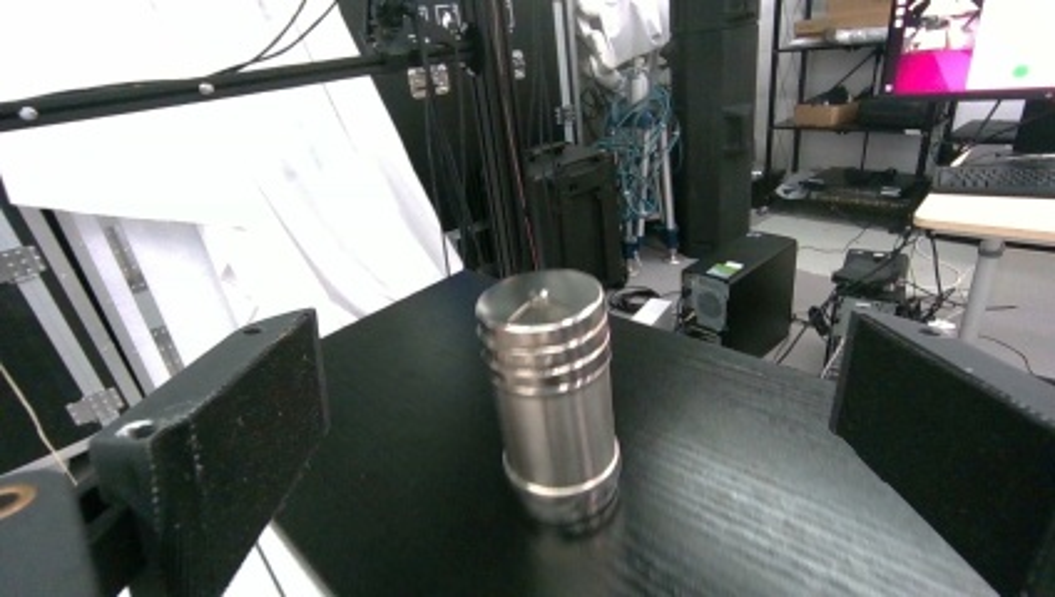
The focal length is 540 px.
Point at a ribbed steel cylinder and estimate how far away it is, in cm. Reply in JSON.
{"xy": [551, 394], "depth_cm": 16.3}
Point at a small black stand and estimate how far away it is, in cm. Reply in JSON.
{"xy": [747, 486], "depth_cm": 19.3}
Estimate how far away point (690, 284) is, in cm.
161.3
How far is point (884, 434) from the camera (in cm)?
8.4
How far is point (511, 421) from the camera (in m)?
0.17
